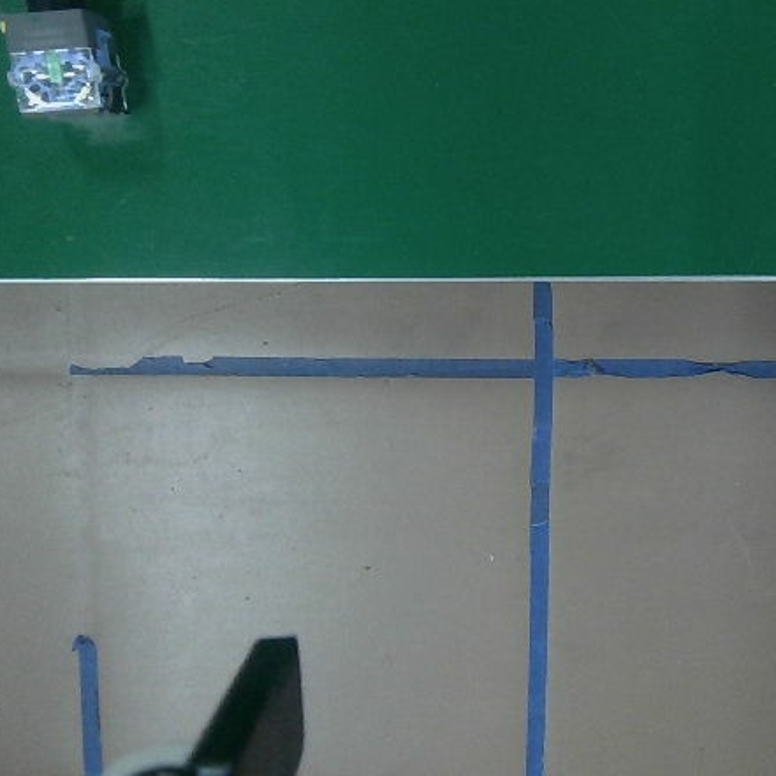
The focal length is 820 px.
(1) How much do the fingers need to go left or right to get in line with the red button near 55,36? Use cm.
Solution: 18.6 centimetres left, roughly.
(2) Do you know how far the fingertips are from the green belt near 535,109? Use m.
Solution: The fingertips are 0.253 metres from the green belt near 535,109.
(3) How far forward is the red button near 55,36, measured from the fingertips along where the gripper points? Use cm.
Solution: 18.9 centimetres or so.
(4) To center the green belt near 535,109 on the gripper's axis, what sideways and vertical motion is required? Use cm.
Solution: Aligning the claw with the green belt near 535,109 in the tool frame takes 1.0 centimetres right and 14.1 centimetres up.
